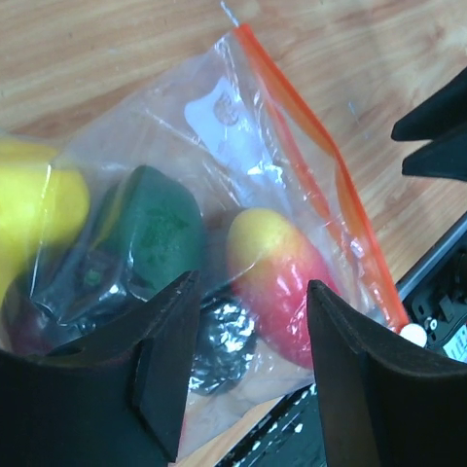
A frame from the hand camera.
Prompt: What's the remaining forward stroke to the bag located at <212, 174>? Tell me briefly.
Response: Close to 0.138 m.

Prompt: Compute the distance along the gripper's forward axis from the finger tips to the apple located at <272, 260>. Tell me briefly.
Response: Approximately 0.039 m.

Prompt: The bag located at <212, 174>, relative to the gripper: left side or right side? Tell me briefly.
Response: That's left.

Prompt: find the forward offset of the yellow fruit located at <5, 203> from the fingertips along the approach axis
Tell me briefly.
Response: About 0.034 m.

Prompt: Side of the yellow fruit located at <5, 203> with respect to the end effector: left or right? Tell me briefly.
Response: The answer is left.

